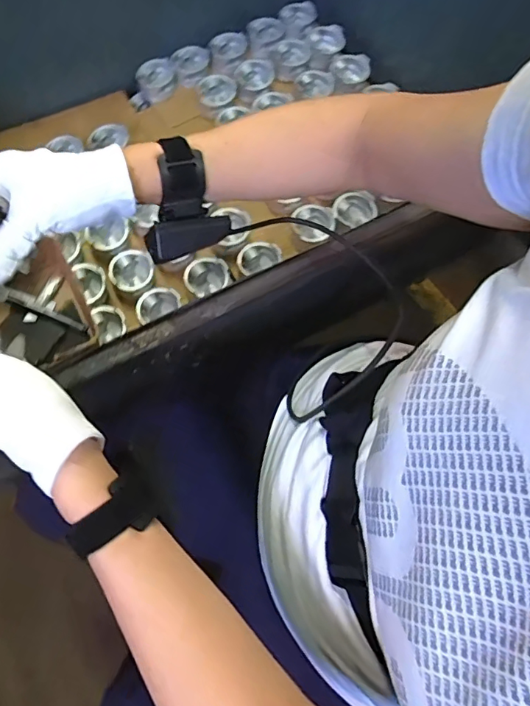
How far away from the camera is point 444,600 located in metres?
0.249

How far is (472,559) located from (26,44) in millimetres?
1006

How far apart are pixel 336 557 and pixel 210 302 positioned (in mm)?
228

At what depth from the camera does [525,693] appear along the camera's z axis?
21.9cm

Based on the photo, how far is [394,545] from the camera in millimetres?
277

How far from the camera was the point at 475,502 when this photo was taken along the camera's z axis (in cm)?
24.3

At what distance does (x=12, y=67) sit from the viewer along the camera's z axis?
2.609ft

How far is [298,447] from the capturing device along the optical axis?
1.443ft

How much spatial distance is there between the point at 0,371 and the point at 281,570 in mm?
275

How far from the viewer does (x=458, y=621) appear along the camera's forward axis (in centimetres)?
24.4

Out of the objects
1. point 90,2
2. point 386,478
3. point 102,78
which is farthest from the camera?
point 102,78

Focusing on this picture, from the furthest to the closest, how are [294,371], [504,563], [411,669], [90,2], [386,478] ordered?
[90,2]
[294,371]
[386,478]
[411,669]
[504,563]

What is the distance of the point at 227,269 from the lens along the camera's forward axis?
88.5 centimetres

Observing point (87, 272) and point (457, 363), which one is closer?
point (457, 363)

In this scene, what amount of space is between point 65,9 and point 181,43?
28.8cm

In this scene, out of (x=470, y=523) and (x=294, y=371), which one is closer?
(x=470, y=523)

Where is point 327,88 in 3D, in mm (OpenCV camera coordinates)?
(118, -562, 995)

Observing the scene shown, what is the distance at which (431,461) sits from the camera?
0.862 ft

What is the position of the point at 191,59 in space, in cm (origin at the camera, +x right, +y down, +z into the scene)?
(-16.5, -63.6, 95.6)

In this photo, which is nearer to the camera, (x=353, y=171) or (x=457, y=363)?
(x=457, y=363)

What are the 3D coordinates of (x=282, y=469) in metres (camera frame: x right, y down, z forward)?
(0.006, 0.095, 0.447)

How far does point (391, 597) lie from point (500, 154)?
22.8 cm

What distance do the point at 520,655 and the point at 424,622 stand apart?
0.138 ft
